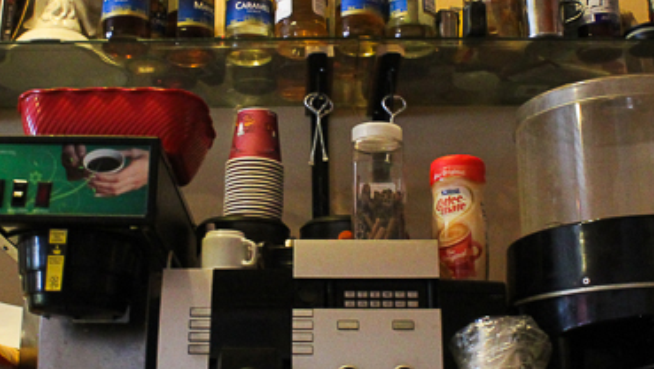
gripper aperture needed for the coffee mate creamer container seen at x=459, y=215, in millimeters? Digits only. 80
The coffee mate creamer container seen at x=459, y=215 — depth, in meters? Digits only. 2.227
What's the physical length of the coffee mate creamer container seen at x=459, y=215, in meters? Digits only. 0.188
